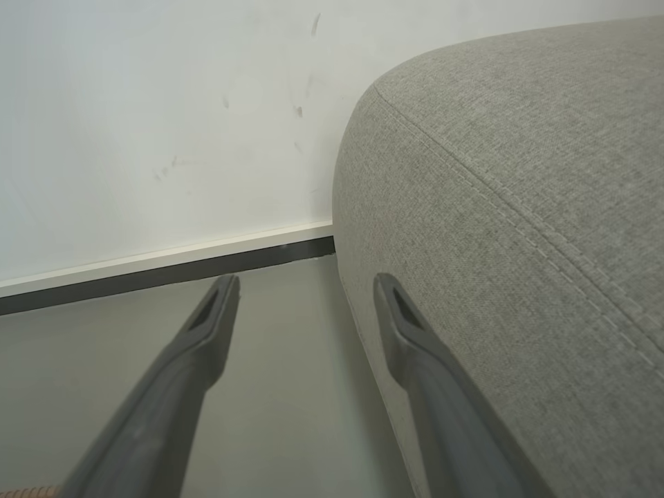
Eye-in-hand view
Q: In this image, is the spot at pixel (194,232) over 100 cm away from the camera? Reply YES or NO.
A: NO
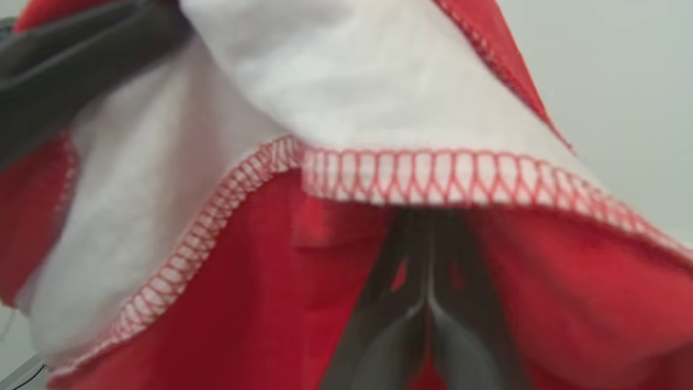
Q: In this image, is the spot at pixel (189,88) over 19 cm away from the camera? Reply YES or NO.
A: NO
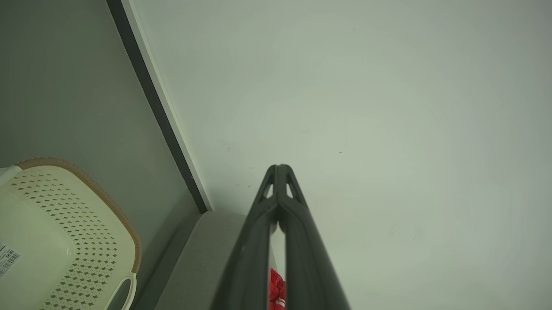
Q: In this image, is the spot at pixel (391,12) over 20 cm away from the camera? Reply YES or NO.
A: YES
